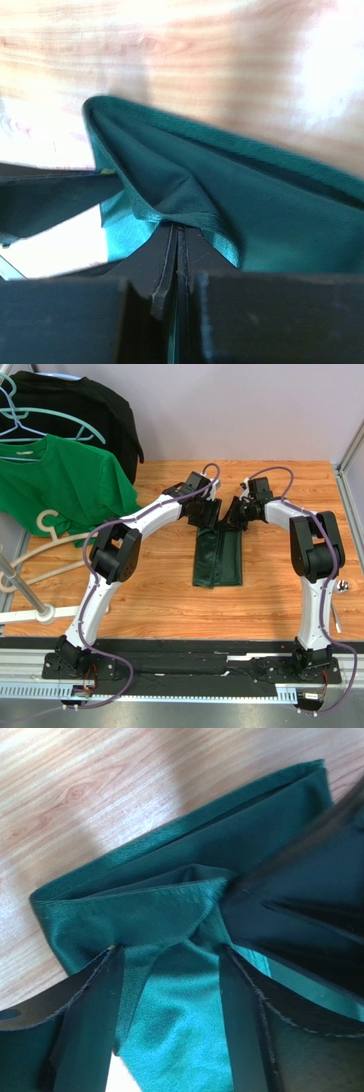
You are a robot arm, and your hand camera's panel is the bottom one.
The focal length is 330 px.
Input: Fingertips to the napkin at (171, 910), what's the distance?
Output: 23 millimetres away.
